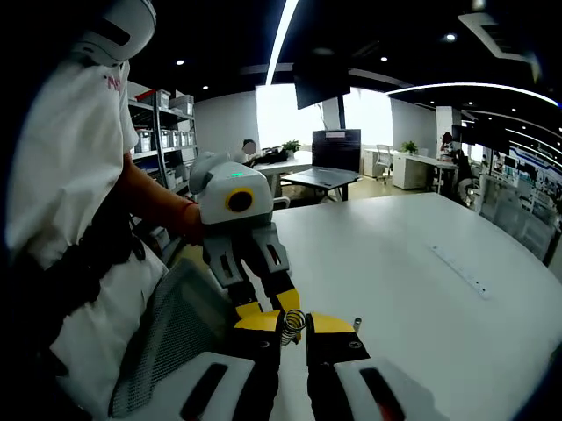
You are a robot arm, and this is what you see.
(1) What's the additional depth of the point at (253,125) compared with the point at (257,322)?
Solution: Just about 3.50m.
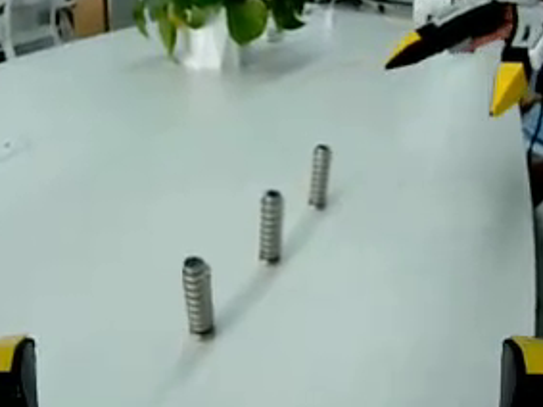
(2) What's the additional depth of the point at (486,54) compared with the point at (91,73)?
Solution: Just about 0.37m.
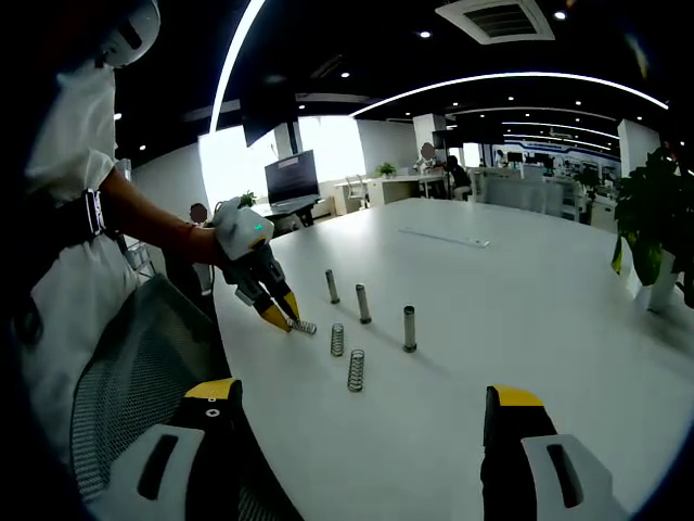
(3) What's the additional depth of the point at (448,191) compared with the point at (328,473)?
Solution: Just about 3.61m.
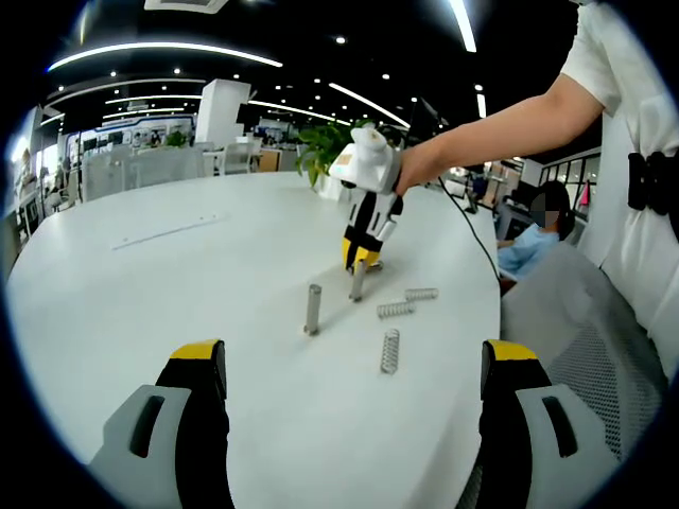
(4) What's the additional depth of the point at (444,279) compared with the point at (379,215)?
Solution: Just about 0.08m.
